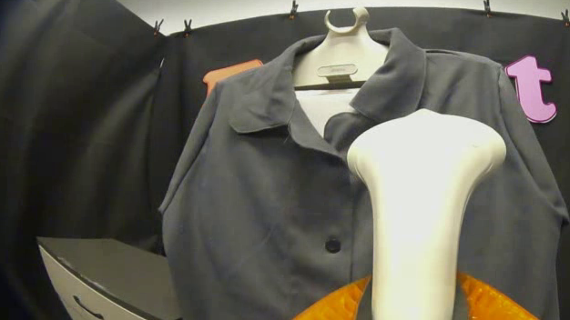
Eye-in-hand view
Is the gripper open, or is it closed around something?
It looks closed around the pale handheld device, with an orange finger on each side.

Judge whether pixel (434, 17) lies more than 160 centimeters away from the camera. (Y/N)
N.

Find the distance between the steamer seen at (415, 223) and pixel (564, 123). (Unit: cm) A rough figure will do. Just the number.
104

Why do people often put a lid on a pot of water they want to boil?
A lid keeps heat in, so the water boils sooner.

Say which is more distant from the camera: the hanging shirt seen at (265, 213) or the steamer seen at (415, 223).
hanging shirt

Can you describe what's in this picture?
A dark grey collared shirt hangs on a pale hanger in front of a black curtain, while a gripper with orange fingers holds a pale handheld device in front of it.

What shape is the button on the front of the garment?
Round

